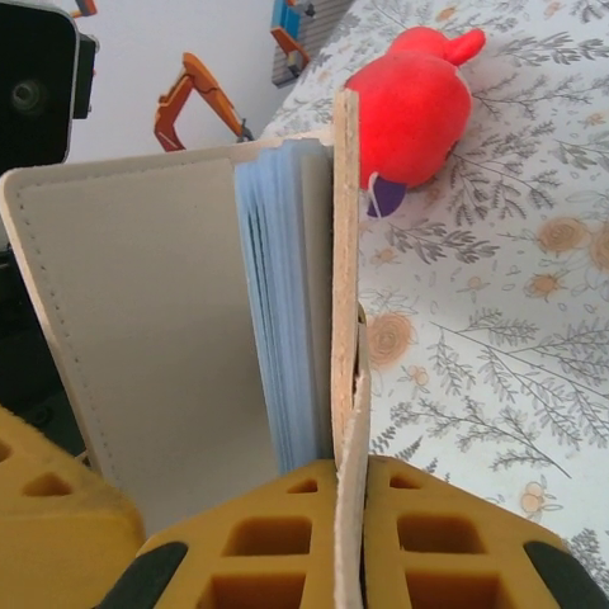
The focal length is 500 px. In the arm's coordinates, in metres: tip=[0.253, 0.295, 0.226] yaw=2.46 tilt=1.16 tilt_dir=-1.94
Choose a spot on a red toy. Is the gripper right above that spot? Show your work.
Red toy: at (415, 94)
Spot straight below the gripper: (604, 581)
Gap right in the picture: about -0.025 m
Gap up in the picture: about 0.293 m
Picture right, in the arm's axes = (cos(yaw), sin(yaw)) = (cos(2.46), sin(2.46)) = (-0.777, 0.630)
Picture up, in the arm's axes = (-sin(yaw), cos(yaw)) = (-0.630, -0.777)
Move = gap right * picture right + gap up * picture up = -0.025 * (-0.777, 0.630) + 0.293 * (-0.630, -0.777) = (-0.165, -0.243) m
Goal = tip + move = (0.253, 0.295) + (-0.165, -0.243) = (0.088, 0.052) m
Distance to move = sqrt((-0.165)^2 + (-0.243)^2) = 0.294 m
Lined up (within 0.02 m)? 0.294 >= 0.02, so no
